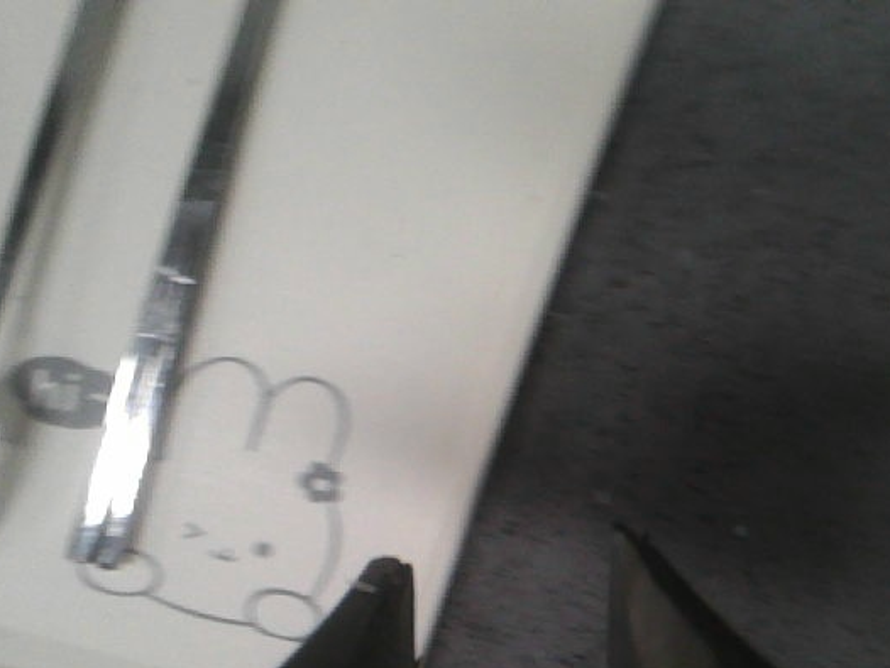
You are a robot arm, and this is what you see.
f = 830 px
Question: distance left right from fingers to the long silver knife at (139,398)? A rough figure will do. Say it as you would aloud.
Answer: four inches left

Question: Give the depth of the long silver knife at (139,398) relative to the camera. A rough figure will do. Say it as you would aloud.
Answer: nine inches

